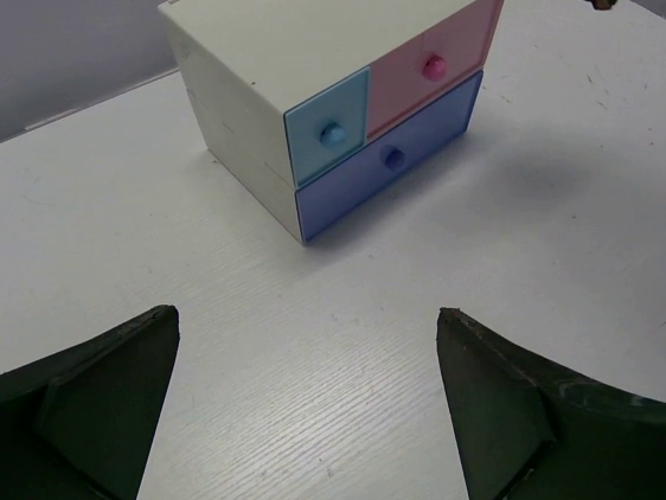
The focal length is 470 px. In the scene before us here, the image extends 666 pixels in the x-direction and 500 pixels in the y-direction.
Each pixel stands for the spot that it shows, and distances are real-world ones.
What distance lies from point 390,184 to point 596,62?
12.38 inches

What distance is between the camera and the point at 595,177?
0.47 meters

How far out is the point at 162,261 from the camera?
1.416 ft

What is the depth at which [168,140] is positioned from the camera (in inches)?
20.34

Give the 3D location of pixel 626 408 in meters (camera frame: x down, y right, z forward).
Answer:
(0.023, 0.043, 0.068)

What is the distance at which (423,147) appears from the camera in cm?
46.4

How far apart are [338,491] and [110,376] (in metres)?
0.27

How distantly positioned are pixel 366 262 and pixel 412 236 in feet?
0.17

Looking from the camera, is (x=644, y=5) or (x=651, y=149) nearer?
(x=651, y=149)

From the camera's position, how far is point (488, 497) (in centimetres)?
10.0

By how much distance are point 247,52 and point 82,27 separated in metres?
0.32

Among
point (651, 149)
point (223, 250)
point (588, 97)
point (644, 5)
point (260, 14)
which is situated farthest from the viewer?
point (644, 5)

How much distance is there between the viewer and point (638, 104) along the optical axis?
20.56 inches

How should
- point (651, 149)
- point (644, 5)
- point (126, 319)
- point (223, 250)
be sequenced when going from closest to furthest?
1. point (126, 319)
2. point (223, 250)
3. point (651, 149)
4. point (644, 5)

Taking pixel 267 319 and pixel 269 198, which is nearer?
pixel 267 319

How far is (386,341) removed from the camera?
15.10 inches

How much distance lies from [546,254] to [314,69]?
26.2 cm

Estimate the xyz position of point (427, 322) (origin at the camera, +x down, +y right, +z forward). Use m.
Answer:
(0.061, 0.079, 0.391)

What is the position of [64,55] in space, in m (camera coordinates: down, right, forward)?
(-0.228, -0.315, 0.540)

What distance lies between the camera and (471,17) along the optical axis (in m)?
0.37

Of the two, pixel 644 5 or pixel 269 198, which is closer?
pixel 269 198

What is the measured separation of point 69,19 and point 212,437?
1.574ft

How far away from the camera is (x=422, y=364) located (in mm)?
372
